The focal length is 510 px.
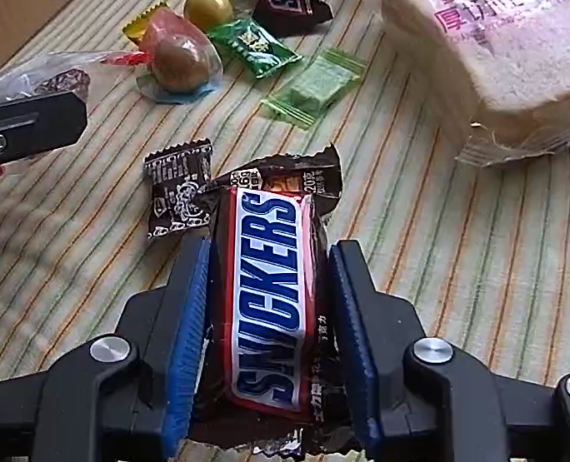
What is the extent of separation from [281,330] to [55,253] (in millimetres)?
117

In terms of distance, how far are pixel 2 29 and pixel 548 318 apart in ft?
0.963

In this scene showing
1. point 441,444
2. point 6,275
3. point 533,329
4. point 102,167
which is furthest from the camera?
point 102,167

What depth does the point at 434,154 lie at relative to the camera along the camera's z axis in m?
0.187

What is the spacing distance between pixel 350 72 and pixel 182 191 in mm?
94

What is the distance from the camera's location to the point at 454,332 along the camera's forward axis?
149 millimetres

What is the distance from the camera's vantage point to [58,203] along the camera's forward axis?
0.194 metres

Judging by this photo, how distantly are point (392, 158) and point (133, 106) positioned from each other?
0.384ft

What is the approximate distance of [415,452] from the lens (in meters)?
0.072

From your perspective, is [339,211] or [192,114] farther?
[192,114]

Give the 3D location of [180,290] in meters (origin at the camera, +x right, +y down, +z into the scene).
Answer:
(-0.019, 0.012, 0.096)

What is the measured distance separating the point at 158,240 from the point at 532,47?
155mm

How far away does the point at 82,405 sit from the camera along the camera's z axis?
0.068 meters

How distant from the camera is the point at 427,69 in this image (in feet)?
0.666

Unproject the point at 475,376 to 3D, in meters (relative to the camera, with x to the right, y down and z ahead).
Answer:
(0.030, 0.024, 0.076)

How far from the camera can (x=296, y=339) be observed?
0.324ft

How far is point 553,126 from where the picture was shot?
0.531ft

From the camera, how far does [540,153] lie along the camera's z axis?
0.548 ft

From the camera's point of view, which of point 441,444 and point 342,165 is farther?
point 342,165

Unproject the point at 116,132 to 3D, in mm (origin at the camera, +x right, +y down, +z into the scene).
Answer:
(-74, -41, 213)

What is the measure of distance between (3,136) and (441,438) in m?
0.132

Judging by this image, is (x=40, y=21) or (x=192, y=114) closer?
(x=192, y=114)

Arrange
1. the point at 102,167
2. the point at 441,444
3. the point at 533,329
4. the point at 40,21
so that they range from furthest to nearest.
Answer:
the point at 40,21 → the point at 102,167 → the point at 533,329 → the point at 441,444
